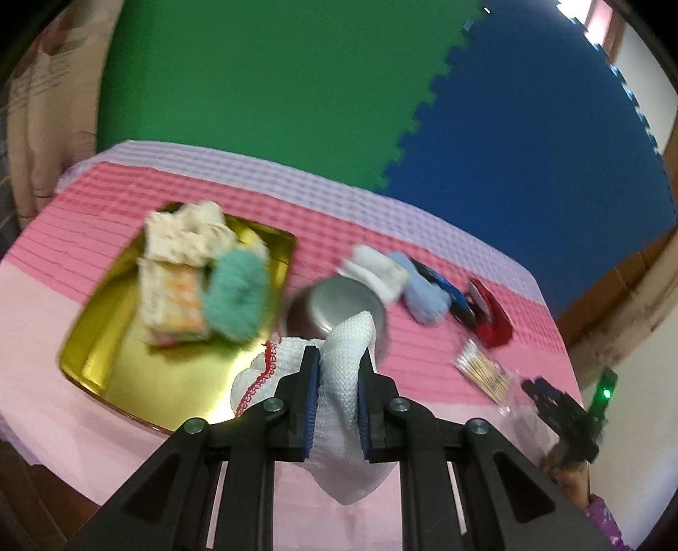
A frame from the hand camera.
Operator: Depth estimate for the white sock at pixel (375, 271), please. Report lengths in centimetres. Leave out the unit.
Robot: 32.1
Operator: Give me the range from the camera to the spot at pixel (423, 245). Report lengths in centimetres. Leave out the unit.
Robot: 48.8
Operator: Say the depth of the spot at pixel (501, 319). Report lengths in centimetres. Leave out the unit.
Robot: 32.2
Operator: I want to know how far the spot at pixel (377, 457) is from the camera. Report lengths in centimetres. Leave out the unit.
Robot: 6.2
Operator: distance the dark snack wrapper at pixel (441, 288) and the upturned steel bowl at pixel (339, 302)
Report lengths in centimetres. Leave out the unit.
Robot: 19.6
Operator: The spot at pixel (337, 85): more than 20 cm from the lens or not? Reply YES or NO.
Robot: YES
Operator: Let me know the depth of the dark snack wrapper at pixel (441, 288). Report lengths in centimetres. Leave out the unit.
Robot: 37.8
Operator: Compare the depth of the spot at pixel (434, 87) and the upturned steel bowl at pixel (339, 302). Which is farther?
Robot: spot at pixel (434, 87)
